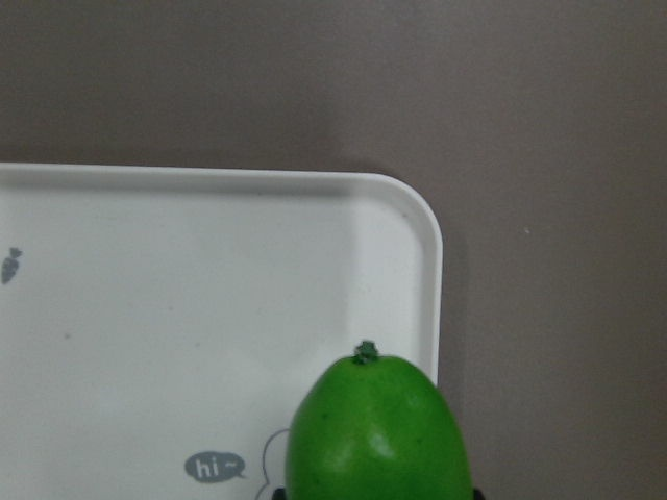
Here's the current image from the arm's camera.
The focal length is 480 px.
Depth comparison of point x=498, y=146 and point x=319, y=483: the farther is point x=498, y=146.
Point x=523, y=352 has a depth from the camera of 9 inches.
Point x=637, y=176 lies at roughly 9 inches from the camera.
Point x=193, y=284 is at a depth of 9 inches.
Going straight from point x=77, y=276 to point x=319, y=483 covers 6 inches.
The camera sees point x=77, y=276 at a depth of 9 inches.
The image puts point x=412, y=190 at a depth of 8 inches.
